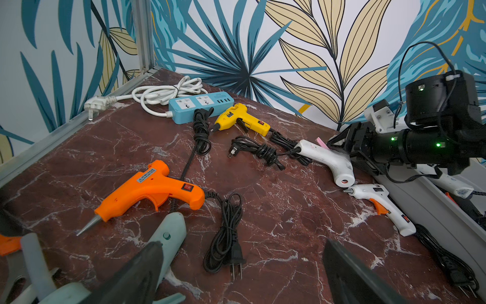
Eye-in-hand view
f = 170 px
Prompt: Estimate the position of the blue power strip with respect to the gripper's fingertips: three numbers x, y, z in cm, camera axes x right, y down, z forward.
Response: (-13.1, -14.3, 28.0)

